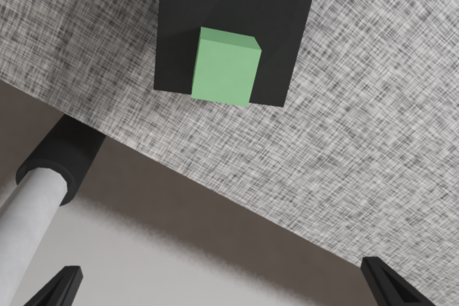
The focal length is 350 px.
In the picture from the camera on the wrist, what's the up/down difference between the box at <234, 17> and the gripper's direction line in cm? Reply in plain English. -> In end-effector coordinates, the vertical delta from the gripper's pointing axis to the box at <234, 17> is 4 cm up.
How far is the box at <234, 17> displaced sideways from the gripper fingers in cm? Reply in plain English. -> The lateral shift required before the jaws line up with the box at <234, 17> is 2 cm right.
Which is the closer one to the gripper tips, the block at <225, 67> or the surface at <136, 47>? Reply in plain English. -> Looking at the block at <225, 67> and the surface at <136, 47>, the one closer to the robot's fingers is the block at <225, 67>.
How far is the surface at <244, 25> from the end of the gripper fingers in cm? Reply in plain English. -> The straight-line distance between the gripper tips and the surface at <244, 25> is 30 cm.
What's the left/right, up/down, in/out move that gets the jaws onto the surface at <316, 29> in cm? Reply in plain English. -> To touch the surface at <316, 29>, the robot must shift its gripper 13 cm right, 1 cm up and 39 cm forward.
how far forward must the claw go to be level with the box at <234, 17>
(in cm) Reply in plain English. -> Moving straight along its axis, the tool tip reaches the level of the box at <234, 17> after 30 cm.
